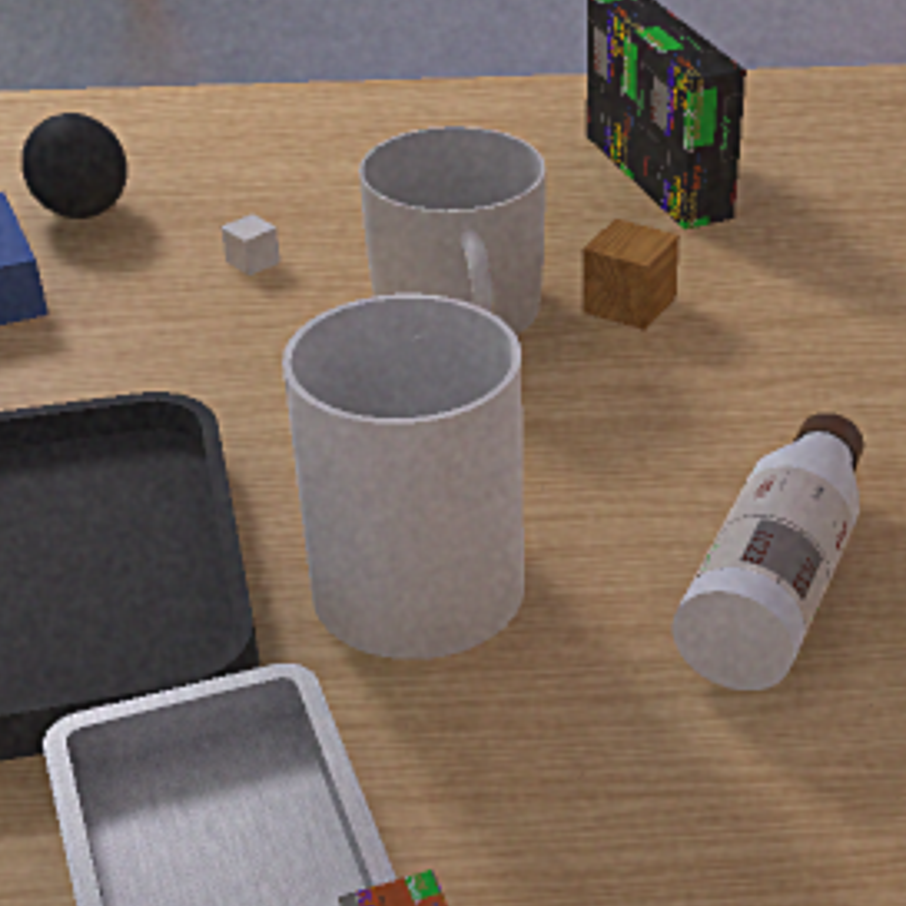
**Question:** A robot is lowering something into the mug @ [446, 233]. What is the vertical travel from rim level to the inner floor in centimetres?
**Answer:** 7.2 cm

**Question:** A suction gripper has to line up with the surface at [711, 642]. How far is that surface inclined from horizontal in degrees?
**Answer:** 90 degrees

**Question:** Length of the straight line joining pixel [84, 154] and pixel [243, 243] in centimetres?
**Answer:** 10.5 cm

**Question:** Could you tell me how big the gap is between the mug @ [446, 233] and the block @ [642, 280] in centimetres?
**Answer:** 2.0 cm

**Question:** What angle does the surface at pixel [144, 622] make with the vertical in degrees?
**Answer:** 90 degrees

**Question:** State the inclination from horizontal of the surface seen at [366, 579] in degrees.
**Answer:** 90 degrees

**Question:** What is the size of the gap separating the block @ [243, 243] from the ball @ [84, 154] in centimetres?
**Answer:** 7.5 cm

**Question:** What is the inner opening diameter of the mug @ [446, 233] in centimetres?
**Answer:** 8.8 cm

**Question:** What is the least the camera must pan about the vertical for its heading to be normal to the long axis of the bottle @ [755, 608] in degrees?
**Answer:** 65 degrees

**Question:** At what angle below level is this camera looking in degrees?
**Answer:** 36 degrees

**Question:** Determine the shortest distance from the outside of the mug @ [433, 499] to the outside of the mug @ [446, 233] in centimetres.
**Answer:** 6.8 cm

